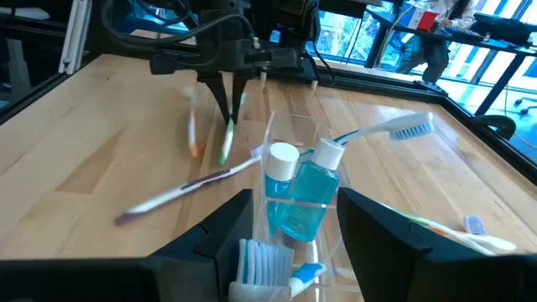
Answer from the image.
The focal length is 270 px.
Is the blue-bristled toothbrush seen at (411, 126) less than 270 mm away from the gripper tips or not?
yes
